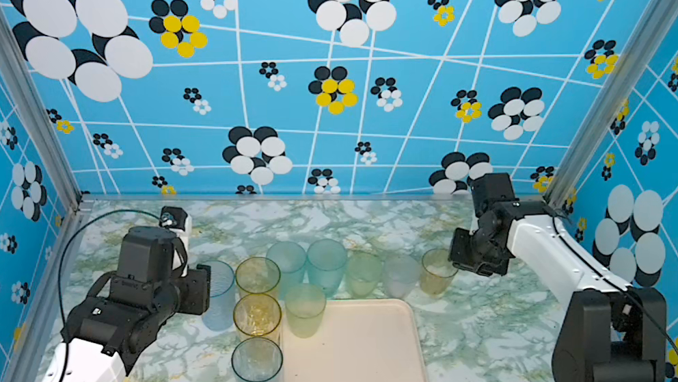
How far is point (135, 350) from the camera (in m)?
0.54
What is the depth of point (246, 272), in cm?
93.0
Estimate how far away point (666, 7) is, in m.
0.87
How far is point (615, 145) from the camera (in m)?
1.05
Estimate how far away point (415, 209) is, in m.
1.21
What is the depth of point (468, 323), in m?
1.01
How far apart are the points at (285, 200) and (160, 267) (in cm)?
66.0
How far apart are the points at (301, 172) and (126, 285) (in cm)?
71.5
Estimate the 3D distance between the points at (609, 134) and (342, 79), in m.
0.58
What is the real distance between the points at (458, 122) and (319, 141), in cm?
30.9
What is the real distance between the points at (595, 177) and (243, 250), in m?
0.79
